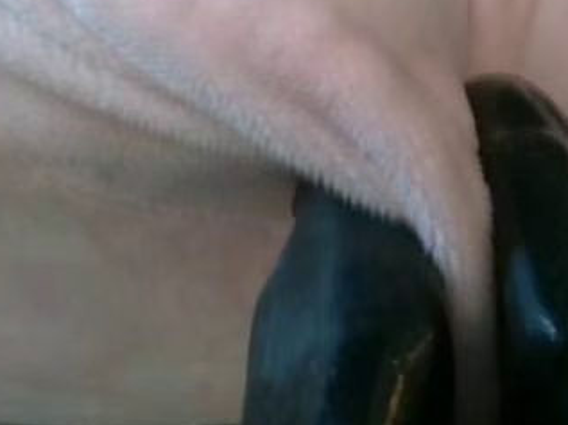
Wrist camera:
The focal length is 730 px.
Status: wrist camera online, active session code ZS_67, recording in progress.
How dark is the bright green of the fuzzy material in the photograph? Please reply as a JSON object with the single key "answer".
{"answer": "The fuzzy material is not bright green; it is a pale pinkish or beige colour."}
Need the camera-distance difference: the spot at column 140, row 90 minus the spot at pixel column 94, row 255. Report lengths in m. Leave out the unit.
-0.025
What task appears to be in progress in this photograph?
Grasping soft, fabric-like material
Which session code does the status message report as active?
The active session code is ZS_67.
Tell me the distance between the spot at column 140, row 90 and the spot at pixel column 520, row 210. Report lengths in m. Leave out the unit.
0.036
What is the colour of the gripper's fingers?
Black
